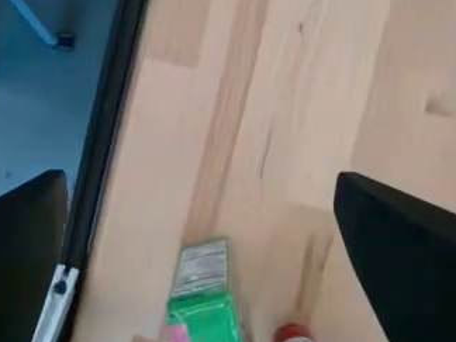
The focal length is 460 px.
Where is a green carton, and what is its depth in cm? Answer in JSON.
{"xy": [203, 308], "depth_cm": 26.4}
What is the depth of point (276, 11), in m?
0.377
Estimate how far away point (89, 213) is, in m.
0.394
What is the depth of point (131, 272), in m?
0.393
